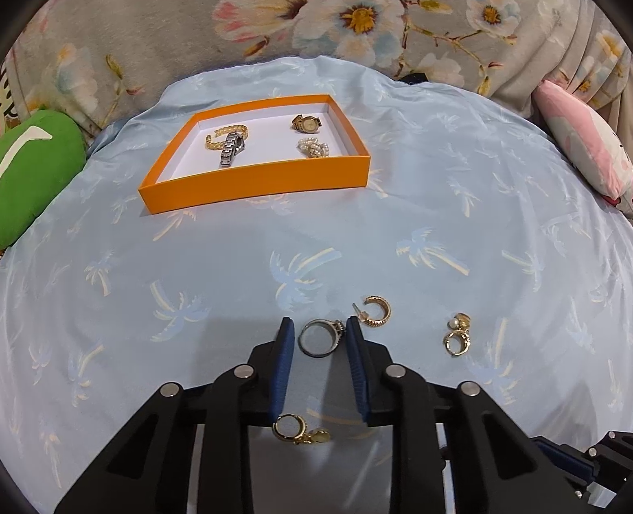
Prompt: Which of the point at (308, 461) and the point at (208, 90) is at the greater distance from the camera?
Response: the point at (208, 90)

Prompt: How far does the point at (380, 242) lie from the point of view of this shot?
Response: 16.7 centimeters

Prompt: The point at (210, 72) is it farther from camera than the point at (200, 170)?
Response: yes

